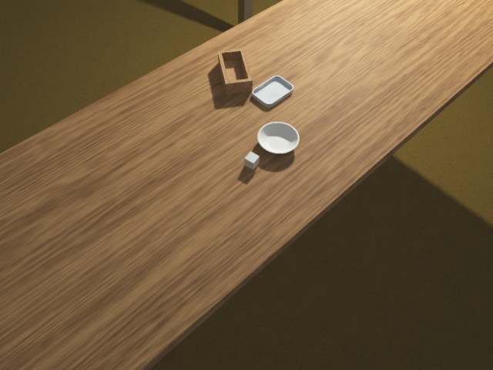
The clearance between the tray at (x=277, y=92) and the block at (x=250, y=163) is 0.16m.
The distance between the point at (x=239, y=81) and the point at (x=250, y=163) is 0.24m.
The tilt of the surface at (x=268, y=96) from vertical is 89 deg.
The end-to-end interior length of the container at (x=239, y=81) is 0.11m.
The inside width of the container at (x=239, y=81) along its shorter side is 0.05m.
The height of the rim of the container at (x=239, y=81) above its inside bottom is 0.03m.
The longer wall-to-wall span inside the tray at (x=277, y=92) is 0.09m.
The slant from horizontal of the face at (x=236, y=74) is 0 deg.
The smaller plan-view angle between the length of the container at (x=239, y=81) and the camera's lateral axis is 79 deg.
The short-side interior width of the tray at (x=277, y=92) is 0.06m.
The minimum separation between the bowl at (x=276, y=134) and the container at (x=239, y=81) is 0.13m.
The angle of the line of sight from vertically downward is 35 deg.
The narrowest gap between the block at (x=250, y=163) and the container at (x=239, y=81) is 0.21m.
